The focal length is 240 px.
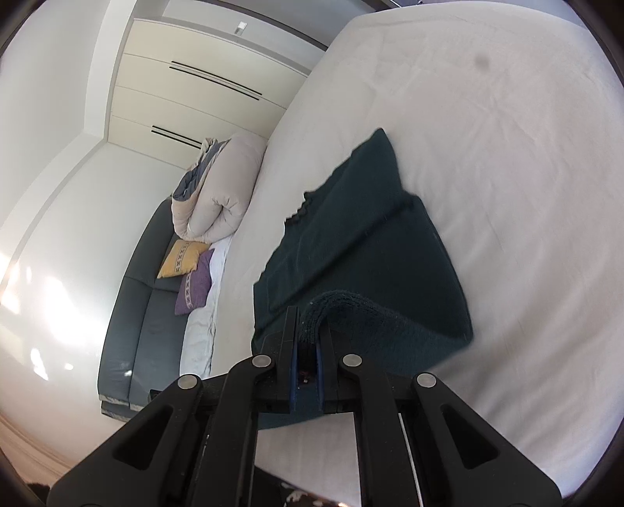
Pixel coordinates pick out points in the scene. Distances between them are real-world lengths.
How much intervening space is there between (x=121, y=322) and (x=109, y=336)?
18.7 cm

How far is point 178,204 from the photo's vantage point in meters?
1.566

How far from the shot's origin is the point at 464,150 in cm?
20.3

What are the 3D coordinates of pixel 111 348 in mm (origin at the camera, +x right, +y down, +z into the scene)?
(-1658, 787, 1482)

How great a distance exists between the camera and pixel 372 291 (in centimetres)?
29.2

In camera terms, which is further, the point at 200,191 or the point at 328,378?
the point at 200,191

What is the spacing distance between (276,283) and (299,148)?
55.0 centimetres

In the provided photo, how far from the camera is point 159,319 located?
5.832 feet

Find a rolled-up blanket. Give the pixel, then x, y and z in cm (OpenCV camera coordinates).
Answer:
(222, 194), at (-51.8, -40.3, 145.4)

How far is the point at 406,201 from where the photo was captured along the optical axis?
27.1 cm

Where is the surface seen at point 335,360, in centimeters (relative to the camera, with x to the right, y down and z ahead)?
(1.2, 3.8, 8.4)

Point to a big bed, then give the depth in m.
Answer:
[487, 155], 0.175 m

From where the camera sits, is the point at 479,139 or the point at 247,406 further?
the point at 479,139

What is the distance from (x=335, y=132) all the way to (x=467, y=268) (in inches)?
20.66

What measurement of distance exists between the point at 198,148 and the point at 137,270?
78.41 inches

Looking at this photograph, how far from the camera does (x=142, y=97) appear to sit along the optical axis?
7.045ft

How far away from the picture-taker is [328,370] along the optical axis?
7.9 centimetres

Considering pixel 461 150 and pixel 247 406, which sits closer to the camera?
pixel 247 406

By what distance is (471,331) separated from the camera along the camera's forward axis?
16.1 centimetres
